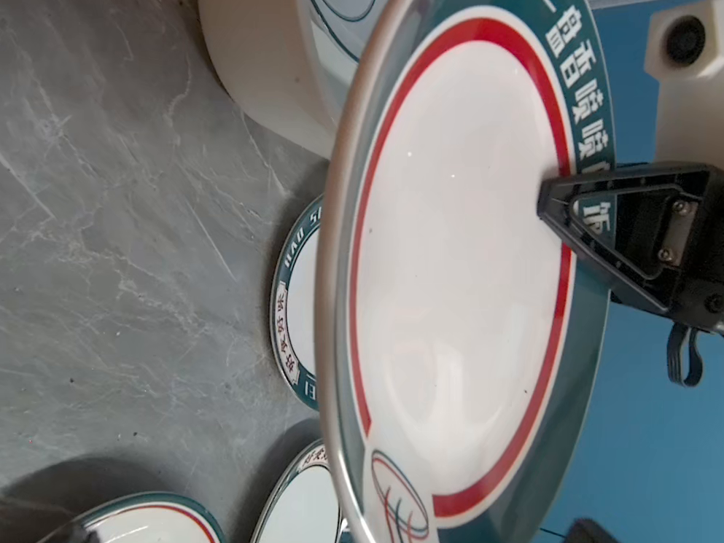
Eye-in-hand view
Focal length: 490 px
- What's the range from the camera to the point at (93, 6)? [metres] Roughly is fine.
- 0.22 metres
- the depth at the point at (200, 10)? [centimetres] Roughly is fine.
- 27 centimetres
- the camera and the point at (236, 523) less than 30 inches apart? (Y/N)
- Y
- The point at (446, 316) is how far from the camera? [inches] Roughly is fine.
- 7 inches
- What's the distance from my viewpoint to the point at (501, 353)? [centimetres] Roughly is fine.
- 21 centimetres
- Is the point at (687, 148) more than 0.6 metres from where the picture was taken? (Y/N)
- N
